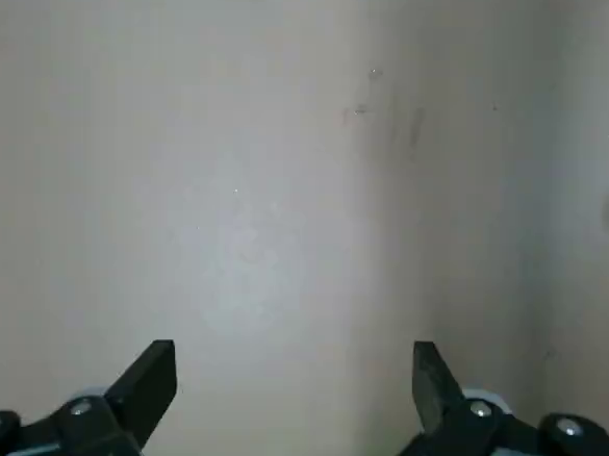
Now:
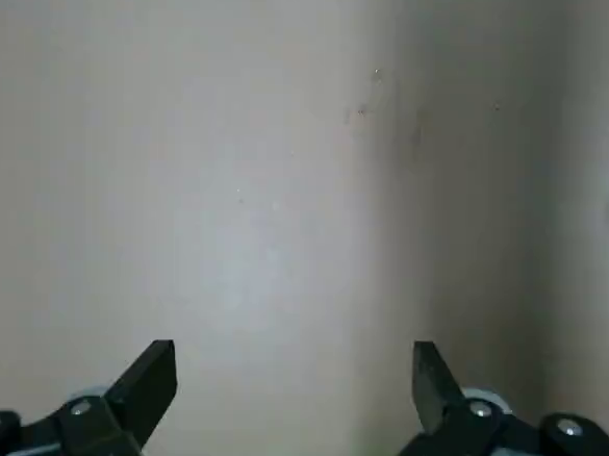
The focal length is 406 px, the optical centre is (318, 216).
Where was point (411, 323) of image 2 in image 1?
[410, 323]
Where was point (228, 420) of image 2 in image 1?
[227, 420]
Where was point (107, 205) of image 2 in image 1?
[106, 205]
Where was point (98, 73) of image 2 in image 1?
[97, 74]
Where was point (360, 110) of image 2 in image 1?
[358, 110]
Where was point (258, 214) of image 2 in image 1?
[256, 214]
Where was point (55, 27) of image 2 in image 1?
[54, 28]
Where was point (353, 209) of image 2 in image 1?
[351, 209]
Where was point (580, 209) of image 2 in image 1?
[578, 209]
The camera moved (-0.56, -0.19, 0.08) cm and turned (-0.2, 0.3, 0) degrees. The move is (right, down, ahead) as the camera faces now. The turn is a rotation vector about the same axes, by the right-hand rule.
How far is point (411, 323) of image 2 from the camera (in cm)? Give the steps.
Same point in image 1: (410, 323)
Lens distortion: small
Without the rotation = (410, 323) rotated by (0.2, -0.3, 0) degrees = (408, 321)
Parallax in x = 408 − 411 = -3 px, too small to triangulate
Depth ≈ 63.2 cm
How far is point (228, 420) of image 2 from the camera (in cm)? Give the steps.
Same point in image 1: (227, 420)
Lens distortion: small
Without the rotation = (227, 420) rotated by (0.2, -0.3, 0) degrees = (225, 418)
Parallax in x = 225 − 228 = -3 px, too small to triangulate
Depth ≈ 66.4 cm
